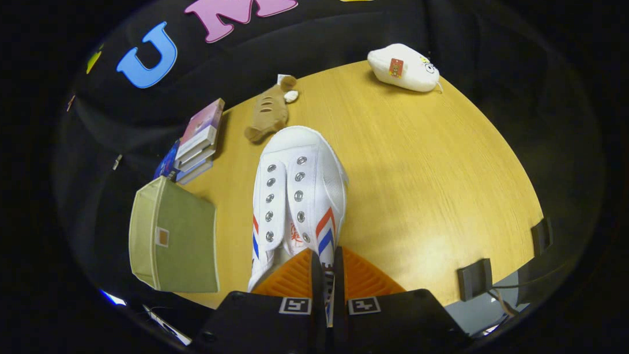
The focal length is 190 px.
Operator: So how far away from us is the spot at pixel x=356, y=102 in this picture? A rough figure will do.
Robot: ~44 cm
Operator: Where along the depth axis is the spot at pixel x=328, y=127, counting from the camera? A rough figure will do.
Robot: ~43 cm
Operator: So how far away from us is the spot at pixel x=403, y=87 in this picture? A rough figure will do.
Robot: ~38 cm
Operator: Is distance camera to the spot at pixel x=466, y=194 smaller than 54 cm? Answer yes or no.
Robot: Yes
